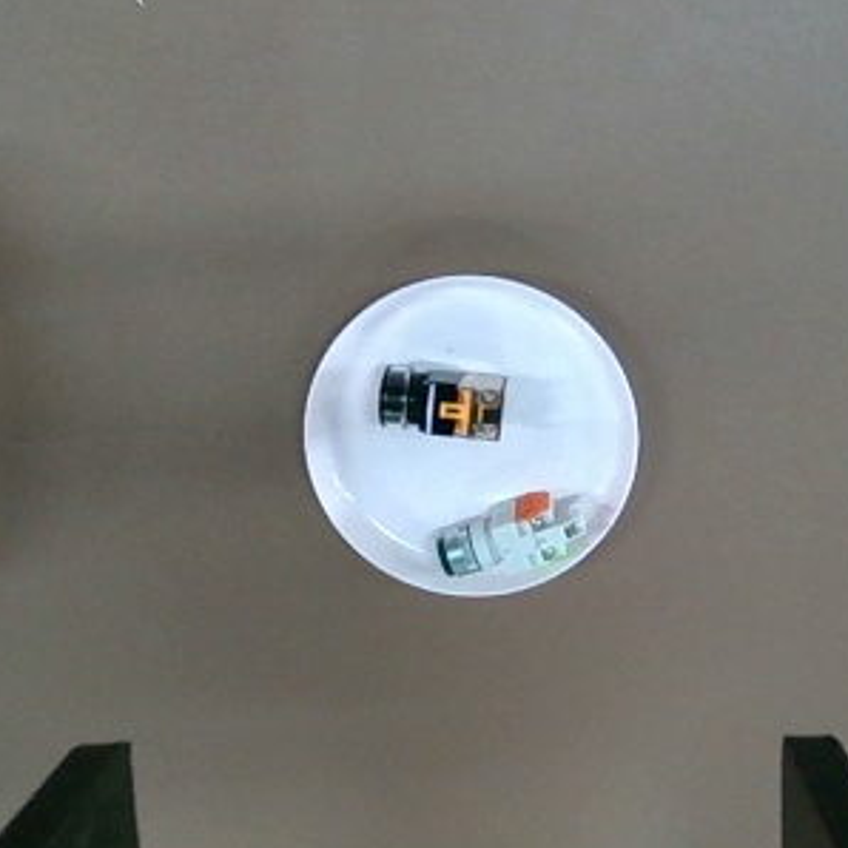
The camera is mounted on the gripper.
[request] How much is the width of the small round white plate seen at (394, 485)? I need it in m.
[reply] about 0.18 meters
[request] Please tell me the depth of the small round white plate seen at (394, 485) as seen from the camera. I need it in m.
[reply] about 0.62 meters
